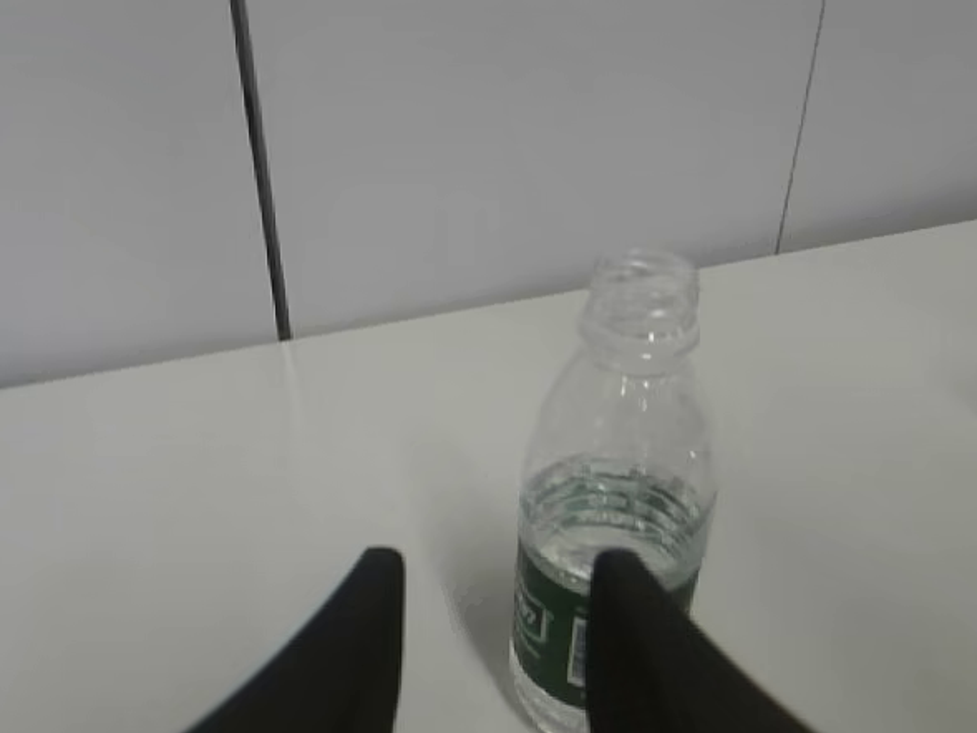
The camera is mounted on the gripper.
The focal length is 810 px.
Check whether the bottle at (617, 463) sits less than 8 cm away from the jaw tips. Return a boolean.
False
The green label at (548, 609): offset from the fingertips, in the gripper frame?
Right: 1.5 cm / down: 8.4 cm / forward: 10.4 cm
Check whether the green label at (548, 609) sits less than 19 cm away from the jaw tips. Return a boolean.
True
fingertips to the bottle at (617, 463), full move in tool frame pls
Right: 3.5 cm / down: 3.7 cm / forward: 11.0 cm
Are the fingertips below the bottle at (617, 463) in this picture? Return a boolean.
True
